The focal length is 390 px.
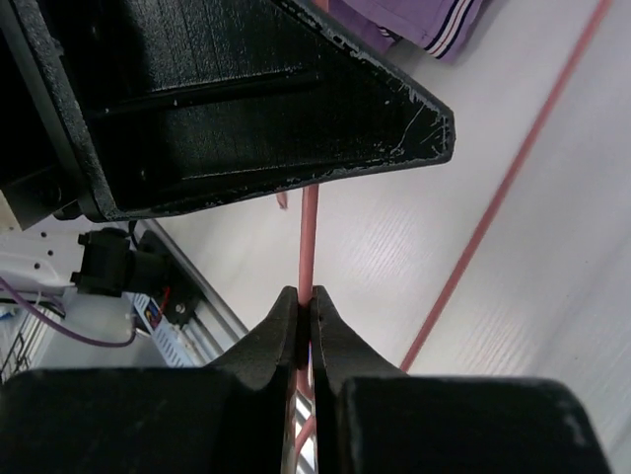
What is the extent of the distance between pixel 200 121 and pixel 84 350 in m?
0.783

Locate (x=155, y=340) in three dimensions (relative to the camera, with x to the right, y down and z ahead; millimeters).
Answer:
(-244, 152, 585)

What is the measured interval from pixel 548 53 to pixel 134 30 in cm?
36.1

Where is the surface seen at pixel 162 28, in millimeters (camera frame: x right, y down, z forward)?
(-32, -44, 79)

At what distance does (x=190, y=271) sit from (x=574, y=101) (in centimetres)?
49.6

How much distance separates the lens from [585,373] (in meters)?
0.268

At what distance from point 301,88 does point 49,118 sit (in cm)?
5.6

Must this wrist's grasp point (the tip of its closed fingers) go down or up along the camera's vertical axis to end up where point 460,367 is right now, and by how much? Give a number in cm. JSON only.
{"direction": "down", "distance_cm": 8.5}

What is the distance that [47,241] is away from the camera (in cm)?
45.6

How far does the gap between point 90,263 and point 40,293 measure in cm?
41.5

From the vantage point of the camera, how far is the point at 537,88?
32.5 centimetres

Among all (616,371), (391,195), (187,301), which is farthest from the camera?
(187,301)

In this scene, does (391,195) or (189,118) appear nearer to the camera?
(189,118)

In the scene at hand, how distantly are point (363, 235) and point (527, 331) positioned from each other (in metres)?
0.174

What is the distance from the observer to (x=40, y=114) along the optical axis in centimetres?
8.4

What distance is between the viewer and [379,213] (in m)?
0.396

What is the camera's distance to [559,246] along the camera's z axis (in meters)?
0.293

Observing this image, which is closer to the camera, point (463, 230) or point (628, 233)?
point (628, 233)

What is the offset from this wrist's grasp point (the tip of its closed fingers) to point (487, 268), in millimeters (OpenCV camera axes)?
(148, 3, 172)

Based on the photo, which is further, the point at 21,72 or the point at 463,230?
the point at 463,230

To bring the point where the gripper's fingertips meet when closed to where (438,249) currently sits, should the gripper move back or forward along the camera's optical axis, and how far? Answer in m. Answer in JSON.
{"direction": "forward", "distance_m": 0.202}

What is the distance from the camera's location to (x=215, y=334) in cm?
50.8

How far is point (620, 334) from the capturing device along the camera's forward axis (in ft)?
0.854

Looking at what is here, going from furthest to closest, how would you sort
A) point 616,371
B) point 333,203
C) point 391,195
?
point 333,203 → point 391,195 → point 616,371

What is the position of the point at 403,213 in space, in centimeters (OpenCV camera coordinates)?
(8.7, -2.6, 37.9)

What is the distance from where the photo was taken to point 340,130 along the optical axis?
8.6cm

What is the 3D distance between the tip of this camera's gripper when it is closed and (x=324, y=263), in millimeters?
276
